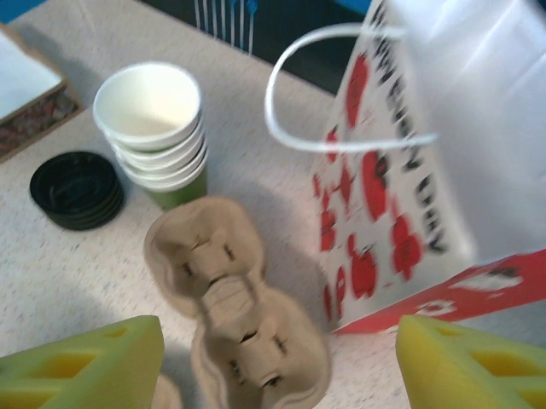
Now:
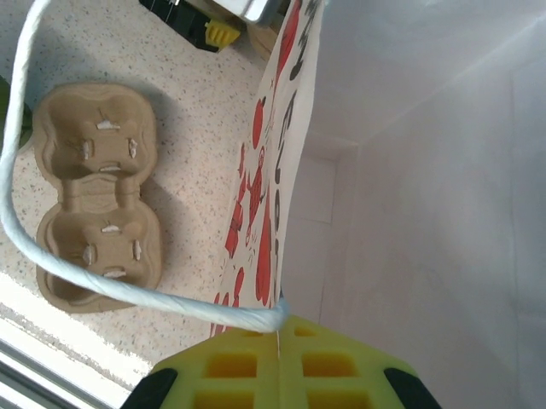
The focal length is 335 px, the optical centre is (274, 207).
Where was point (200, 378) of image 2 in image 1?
on the gripper
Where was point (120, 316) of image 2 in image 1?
out of view
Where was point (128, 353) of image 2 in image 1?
out of view
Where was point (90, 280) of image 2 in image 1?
moved
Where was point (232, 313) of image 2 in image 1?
moved
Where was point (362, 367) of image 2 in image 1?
on the gripper
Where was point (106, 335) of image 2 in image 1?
out of view
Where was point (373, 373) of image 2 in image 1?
on the gripper
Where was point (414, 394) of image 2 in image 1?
on the gripper
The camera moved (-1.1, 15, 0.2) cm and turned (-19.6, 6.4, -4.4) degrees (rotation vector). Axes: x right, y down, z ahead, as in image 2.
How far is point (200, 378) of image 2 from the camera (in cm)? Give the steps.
Same point in image 1: it moves with the camera, so can't triangulate
Estimated depth ≈ 6.1 cm
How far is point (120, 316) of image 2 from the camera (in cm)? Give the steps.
Same point in image 1: out of view, so can't triangulate
Estimated depth ≈ 33.3 cm
